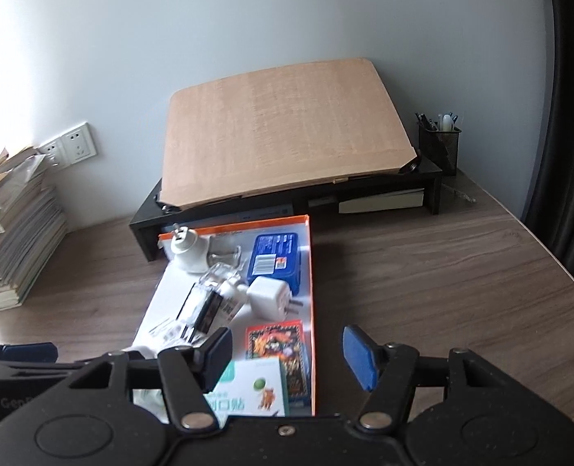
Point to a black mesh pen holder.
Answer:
(439, 145)

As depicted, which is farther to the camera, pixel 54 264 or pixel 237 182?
pixel 54 264

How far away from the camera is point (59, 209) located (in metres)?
0.624

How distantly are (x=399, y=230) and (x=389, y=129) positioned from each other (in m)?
0.157

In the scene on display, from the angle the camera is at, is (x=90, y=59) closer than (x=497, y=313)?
No

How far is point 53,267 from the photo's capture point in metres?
0.526

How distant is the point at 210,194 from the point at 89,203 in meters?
0.441

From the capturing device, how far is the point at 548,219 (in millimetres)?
607

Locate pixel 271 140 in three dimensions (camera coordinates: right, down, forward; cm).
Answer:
(-2.4, -14.0, 45.0)

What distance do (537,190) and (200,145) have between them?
820mm

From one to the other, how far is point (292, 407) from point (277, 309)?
0.106m

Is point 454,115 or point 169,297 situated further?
point 454,115

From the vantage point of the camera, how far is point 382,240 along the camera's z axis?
16.43 inches

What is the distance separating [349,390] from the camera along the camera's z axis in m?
0.243

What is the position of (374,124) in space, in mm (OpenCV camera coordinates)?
(136, -171, 443)

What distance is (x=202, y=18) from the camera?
1.494 feet

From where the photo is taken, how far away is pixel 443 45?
0.484 metres

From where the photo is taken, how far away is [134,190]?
629 millimetres
